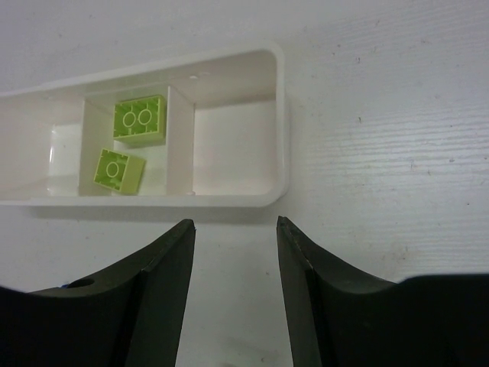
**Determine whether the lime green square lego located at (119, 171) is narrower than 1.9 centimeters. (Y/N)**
N

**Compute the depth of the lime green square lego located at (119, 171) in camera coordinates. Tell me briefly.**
The lime green square lego located at (119, 171) is at a depth of 25.1 centimeters.

